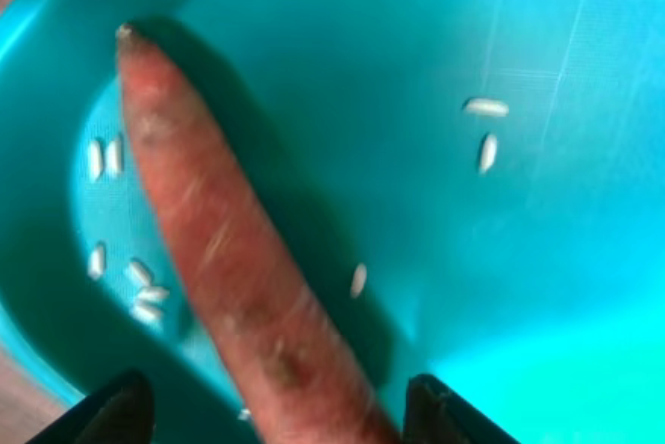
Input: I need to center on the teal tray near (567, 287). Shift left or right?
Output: right
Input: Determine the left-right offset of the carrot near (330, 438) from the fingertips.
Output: right by 0.010 m
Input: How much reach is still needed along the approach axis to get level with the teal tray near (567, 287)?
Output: 0.015 m
